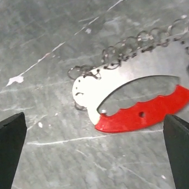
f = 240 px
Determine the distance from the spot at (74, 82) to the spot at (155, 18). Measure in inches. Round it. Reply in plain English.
It's about 5 inches.
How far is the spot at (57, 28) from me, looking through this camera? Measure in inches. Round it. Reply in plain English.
Roughly 13 inches.
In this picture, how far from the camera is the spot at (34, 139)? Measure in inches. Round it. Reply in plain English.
The depth is 13 inches.
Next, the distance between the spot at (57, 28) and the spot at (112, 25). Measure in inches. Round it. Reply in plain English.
Around 3 inches.
